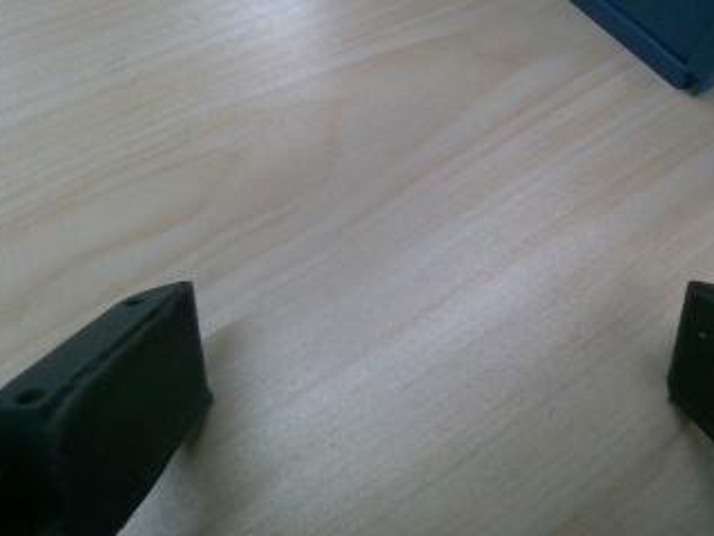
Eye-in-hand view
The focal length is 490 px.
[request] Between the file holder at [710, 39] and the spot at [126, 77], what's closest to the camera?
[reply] the file holder at [710, 39]
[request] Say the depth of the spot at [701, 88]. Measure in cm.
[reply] 12.2cm
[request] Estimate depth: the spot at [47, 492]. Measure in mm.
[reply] 56mm
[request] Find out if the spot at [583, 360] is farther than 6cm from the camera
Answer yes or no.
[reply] yes
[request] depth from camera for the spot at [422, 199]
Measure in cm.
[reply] 11.7cm
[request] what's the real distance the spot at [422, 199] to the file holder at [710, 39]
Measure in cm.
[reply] 8.1cm
